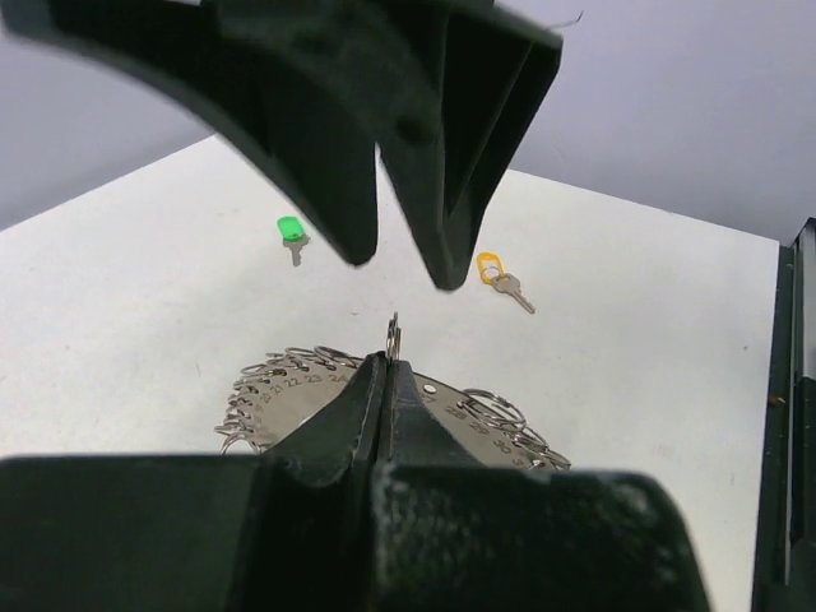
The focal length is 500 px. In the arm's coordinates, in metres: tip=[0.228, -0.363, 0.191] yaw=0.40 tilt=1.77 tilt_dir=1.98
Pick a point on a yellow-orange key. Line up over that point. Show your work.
Yellow-orange key: at (499, 277)
Where the gripper would land: (388, 369)
Error right in the image: about 0.091 m
Error up in the image: about 0.277 m
Image right, in the arm's axes = (cos(yaw), sin(yaw)) = (cos(0.40), sin(0.40)) = (0.921, 0.389)
Image up, in the arm's axes = (-sin(yaw), cos(yaw)) = (-0.389, 0.921)
Move = error right * image right + error up * image up = 0.091 * (0.921, 0.389) + 0.277 * (-0.389, 0.921) = (-0.024, 0.291) m
Target = tip + move = (0.228, -0.363) + (-0.024, 0.291) = (0.204, -0.072) m
Length of the move = sqrt((-0.024)^2 + 0.291^2) = 0.292 m
Lined up to begin with (within 0.02 m)? 0.292 >= 0.02, so no
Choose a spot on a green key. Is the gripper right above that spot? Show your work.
Green key: at (293, 233)
Where the gripper would land: (388, 369)
Error right in the image: about -0.111 m
Error up in the image: about 0.340 m
Image right, in the arm's axes = (cos(yaw), sin(yaw)) = (cos(0.40), sin(0.40)) = (0.921, 0.389)
Image up, in the arm's axes = (-sin(yaw), cos(yaw)) = (-0.389, 0.921)
Move = error right * image right + error up * image up = -0.111 * (0.921, 0.389) + 0.340 * (-0.389, 0.921) = (-0.234, 0.270) m
Target = tip + move = (0.228, -0.363) + (-0.234, 0.270) = (-0.006, -0.093) m
Length of the move = sqrt((-0.234)^2 + 0.270^2) = 0.357 m
Lined up (within 0.02 m)? 0.357 >= 0.02, so no
